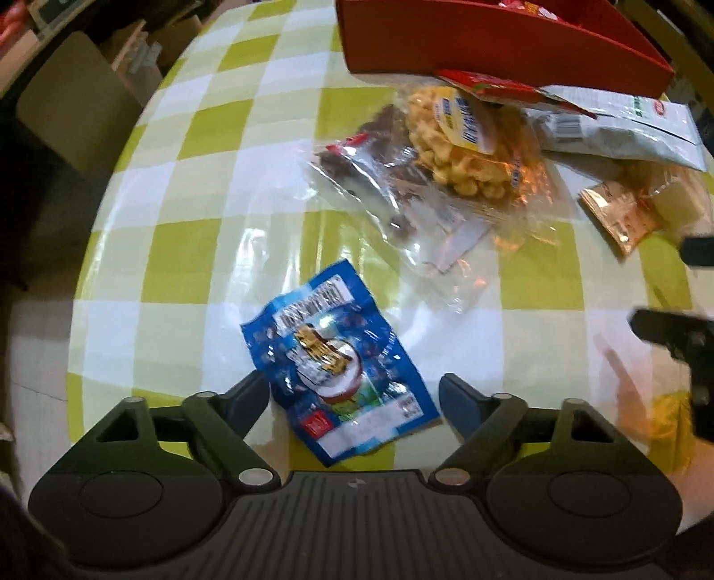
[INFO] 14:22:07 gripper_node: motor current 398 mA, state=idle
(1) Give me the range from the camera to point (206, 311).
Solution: approx. 181 mm
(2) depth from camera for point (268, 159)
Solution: approx. 203 mm
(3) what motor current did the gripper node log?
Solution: 398 mA
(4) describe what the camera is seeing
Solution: A black gripper is over a checked tablecloth with a blue packet between its fingers, and other wrapped snacks and a red box lie further back.
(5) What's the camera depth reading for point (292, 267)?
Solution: approx. 182 mm
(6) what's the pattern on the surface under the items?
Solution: green and white checks
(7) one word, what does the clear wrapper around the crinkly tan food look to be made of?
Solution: plastic
